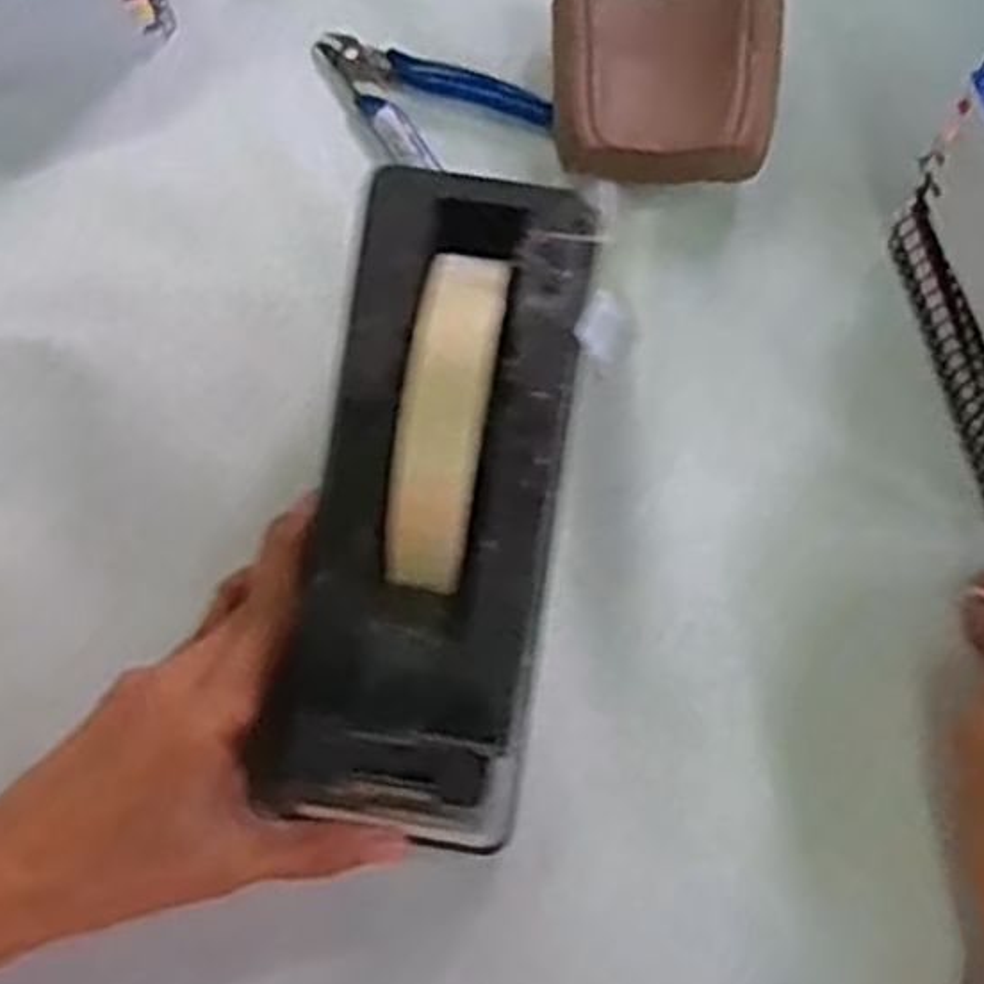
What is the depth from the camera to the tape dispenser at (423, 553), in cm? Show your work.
Edges: (479, 176), (370, 824)
Real size parallel to the image plane ≈ 19.5 cm
Size in the image = √((479 - 370)² + (824 - 176)²) = 657 px
Focal length ≈ 1200 px
Depth = focal length · real size / size in the image = 1200 · 19.5 / 657 = 35.6 cm
